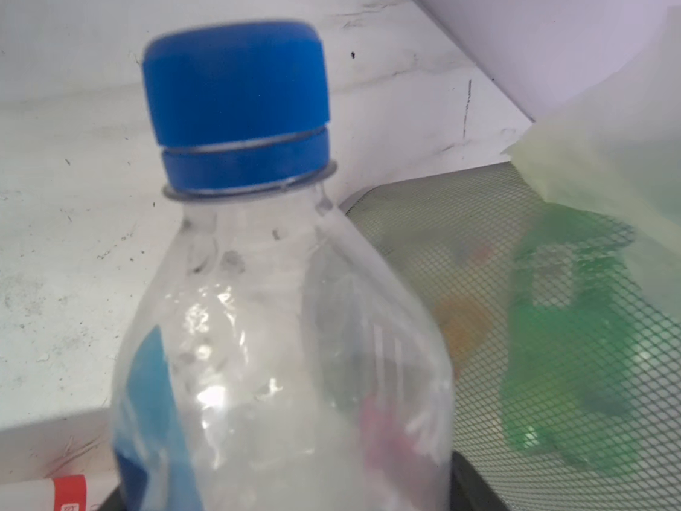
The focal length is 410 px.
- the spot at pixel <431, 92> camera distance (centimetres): 45
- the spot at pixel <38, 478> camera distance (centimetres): 20
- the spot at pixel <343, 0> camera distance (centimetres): 35
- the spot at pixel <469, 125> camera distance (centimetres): 52
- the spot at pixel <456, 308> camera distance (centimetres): 26
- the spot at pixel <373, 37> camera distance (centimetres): 38
